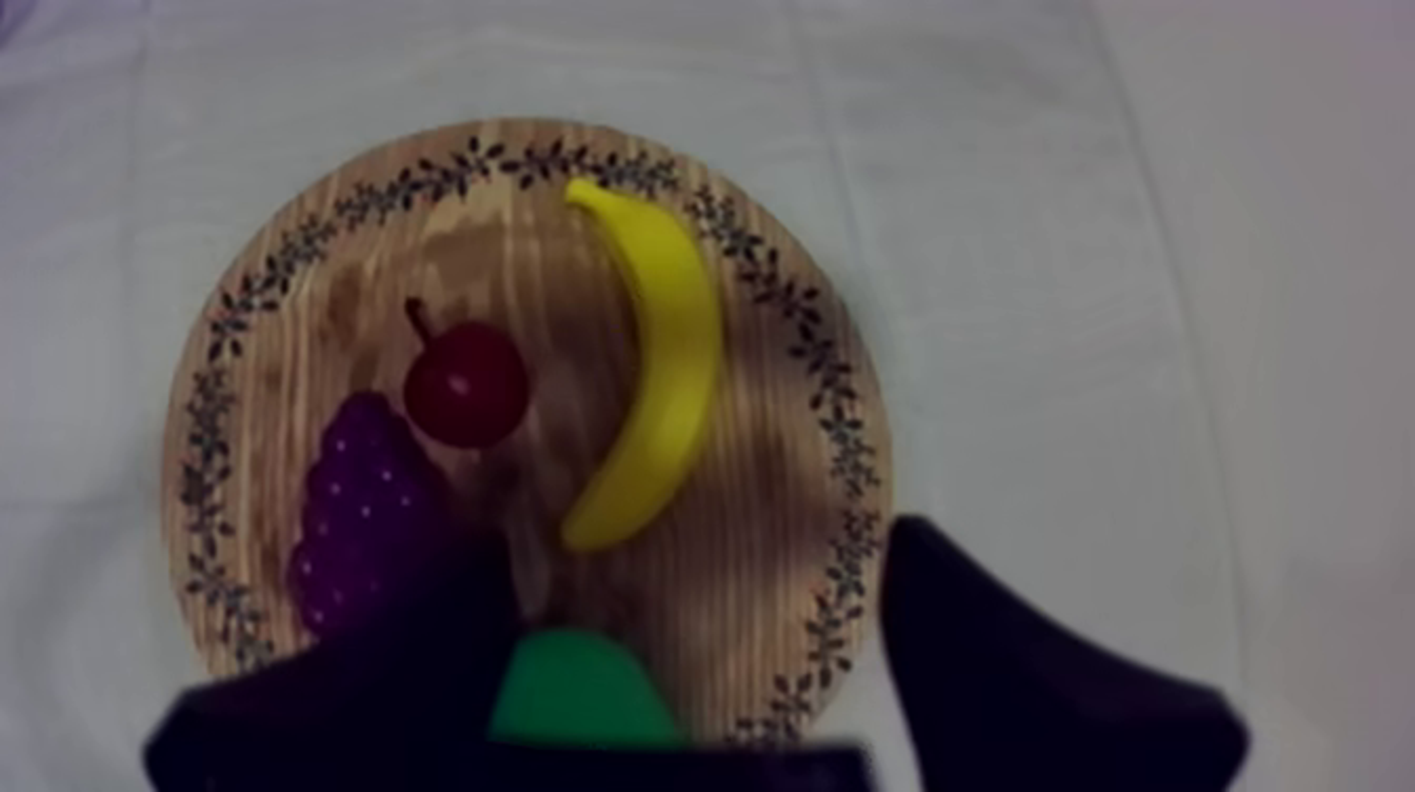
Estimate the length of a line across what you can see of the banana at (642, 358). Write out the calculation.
True span: about 12.7 cm
Opposite edges: (640, 530), (644, 204)
Span in the image = sqrt((644 - 640)^2 + (530 - 204)^2) = 326 px
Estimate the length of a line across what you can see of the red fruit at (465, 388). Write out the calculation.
True span: about 4.5 cm
Opposite edges: (464, 447), (468, 323)
Span in the image = sqrt((468 - 464)^2 + (447 - 323)^2) = 124 px
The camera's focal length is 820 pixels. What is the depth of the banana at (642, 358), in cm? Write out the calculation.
Distance = focal length * true span / span in the image = 820 * 12.7 / 326 = 31.9 cm
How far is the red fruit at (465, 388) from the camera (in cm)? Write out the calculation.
Distance = focal length * true span / span in the image = 820 * 4.5 / 124 = 29.8 cm
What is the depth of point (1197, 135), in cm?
39.1
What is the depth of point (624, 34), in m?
0.354
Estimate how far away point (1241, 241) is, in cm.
37.8
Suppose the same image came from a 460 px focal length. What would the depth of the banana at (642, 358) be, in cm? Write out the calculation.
Distance = focal length * true span / span in the image = 460 * 12.7 / 326 = 17.9 cm
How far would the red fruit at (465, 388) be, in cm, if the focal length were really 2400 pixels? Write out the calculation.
Distance = focal length * true span / span in the image = 2400 * 4.5 / 124 = 87.1 cm
